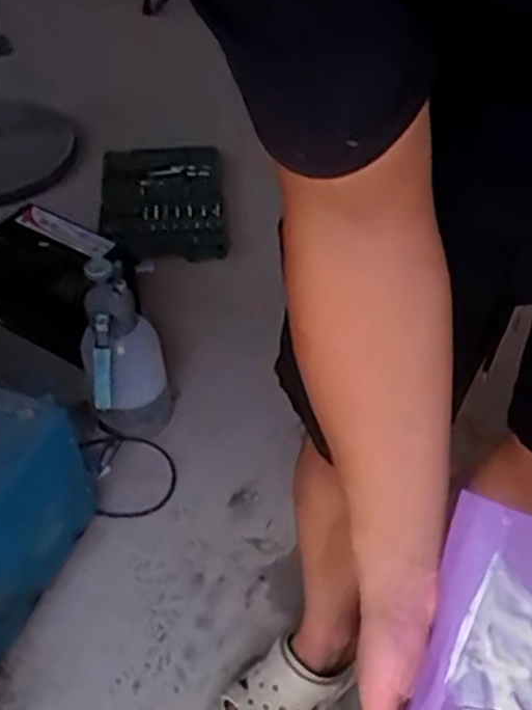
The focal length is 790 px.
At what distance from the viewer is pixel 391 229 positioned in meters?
0.437

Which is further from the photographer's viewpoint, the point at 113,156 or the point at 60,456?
the point at 113,156

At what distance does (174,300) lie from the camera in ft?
4.954

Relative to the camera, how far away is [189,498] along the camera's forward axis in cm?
122.4

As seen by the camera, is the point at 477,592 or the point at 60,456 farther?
the point at 60,456

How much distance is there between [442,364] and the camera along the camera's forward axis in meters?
0.478

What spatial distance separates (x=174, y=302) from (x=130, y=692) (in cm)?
72.0

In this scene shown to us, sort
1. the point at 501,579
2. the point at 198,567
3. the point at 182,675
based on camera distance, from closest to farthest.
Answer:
the point at 501,579 → the point at 182,675 → the point at 198,567

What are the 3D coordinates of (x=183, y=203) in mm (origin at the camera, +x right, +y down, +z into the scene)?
(-175, -320, 1688)

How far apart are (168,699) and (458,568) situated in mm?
674

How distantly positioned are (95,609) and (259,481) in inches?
12.33

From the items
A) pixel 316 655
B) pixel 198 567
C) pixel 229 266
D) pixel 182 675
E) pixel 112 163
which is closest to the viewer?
pixel 316 655

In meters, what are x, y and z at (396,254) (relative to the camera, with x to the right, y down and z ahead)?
(0.074, -0.057, 0.442)

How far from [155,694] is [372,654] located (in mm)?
636

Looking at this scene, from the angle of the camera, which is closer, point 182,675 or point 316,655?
point 316,655

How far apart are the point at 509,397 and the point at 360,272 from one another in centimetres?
40.0

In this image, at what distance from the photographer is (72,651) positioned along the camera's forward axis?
105.6 centimetres

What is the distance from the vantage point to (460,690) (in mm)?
470

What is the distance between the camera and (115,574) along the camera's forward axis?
1124 mm

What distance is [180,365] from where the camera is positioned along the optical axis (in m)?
1.388

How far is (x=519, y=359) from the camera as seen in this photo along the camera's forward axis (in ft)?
2.473

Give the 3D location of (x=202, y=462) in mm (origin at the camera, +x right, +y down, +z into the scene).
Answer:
(-101, 172, 1264)

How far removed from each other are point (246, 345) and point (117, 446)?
29.7cm
